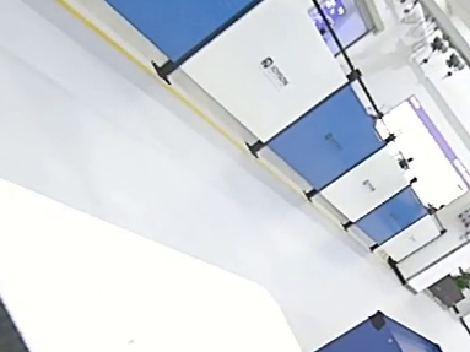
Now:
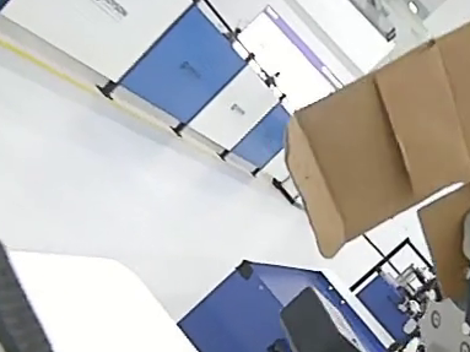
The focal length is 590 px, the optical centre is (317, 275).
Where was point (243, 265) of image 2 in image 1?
[376, 316]
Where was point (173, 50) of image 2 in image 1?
[321, 122]
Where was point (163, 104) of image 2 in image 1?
[302, 170]
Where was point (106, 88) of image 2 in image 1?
[254, 147]
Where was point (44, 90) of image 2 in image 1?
[200, 139]
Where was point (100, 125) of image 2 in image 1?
[243, 179]
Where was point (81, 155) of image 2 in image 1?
[220, 201]
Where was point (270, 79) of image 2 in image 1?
[404, 162]
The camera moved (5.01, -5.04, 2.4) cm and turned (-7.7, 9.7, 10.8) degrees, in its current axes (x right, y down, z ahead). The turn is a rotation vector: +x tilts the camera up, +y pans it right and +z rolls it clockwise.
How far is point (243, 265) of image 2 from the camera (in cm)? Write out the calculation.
Match in image 1: (376, 316)
Lens distortion: small
Corrected for the turn = (376, 316) rotated by (7.7, -9.7, -10.8) degrees = (275, 235)
Parallax in x = 275 − 243 = 32 px
Pixels from centre = 275 − 317 = -42 px
Depth = (focal length × move right − pixels from centre × move ahead) / parallax = (590 × 5.01 − (-42) × 2.4) / 32 = (2955.9 − (-100.8)) / 32 = 3056.7 / 32 = 95.5 cm
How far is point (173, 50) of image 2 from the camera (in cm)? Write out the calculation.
Match in image 1: (321, 122)
Lens distortion: small
Corrected for the turn = (321, 122) rotated by (7.7, -9.7, -10.8) degrees = (180, 42)
Parallax in y = 42 − 50 = -8 px, too small to triangulate
Depth by eye ≈ 469.4 cm
